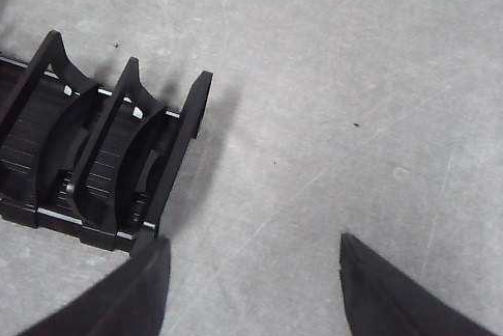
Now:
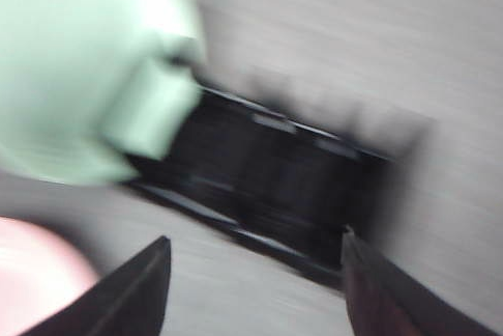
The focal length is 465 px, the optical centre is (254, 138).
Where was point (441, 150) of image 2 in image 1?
[234, 108]
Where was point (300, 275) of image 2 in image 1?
[93, 244]
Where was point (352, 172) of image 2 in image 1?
[146, 135]
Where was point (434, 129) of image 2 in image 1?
[227, 88]
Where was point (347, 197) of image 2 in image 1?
[140, 160]
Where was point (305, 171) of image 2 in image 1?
[96, 137]
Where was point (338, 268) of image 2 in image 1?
[130, 231]
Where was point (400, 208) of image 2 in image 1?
[195, 166]
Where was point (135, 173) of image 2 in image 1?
out of view
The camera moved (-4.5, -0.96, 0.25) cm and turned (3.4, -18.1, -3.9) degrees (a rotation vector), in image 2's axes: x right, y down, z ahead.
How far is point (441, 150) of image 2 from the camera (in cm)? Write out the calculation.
Match in image 1: (234, 108)
Lens distortion: small
With the camera's turn undone = (234, 108) rotated by (-3.4, 18.1, 3.9) degrees = (385, 139)
Parallax in x = 385 - 441 = -56 px
Pixels from centre = 385 - 254 = 131 px
Depth = (focal length * move right - pixels from centre * move ahead) / parallax = (465 * (-4.5) - 131 * 0.25) / (-56) = (-2092.5 - 32.75) / (-56) = -2125.25 / (-56) = 38.0 cm
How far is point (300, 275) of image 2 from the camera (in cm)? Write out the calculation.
Match in image 1: (93, 244)
Lens distortion: small
With the camera's turn undone = (93, 244) rotated by (-3.4, 18.1, 3.9) degrees = (237, 261)
Parallax in x = 237 - 300 = -63 px
Pixels from centre = 237 - 254 = -17 px
Depth = (focal length * move right - pixels from centre * move ahead) / parallax = (465 * (-4.5) - (-17) * 0.25) / (-63) = (-2092.5 - (-4.25)) / (-63) = -2088.25 / (-63) = 33.1 cm
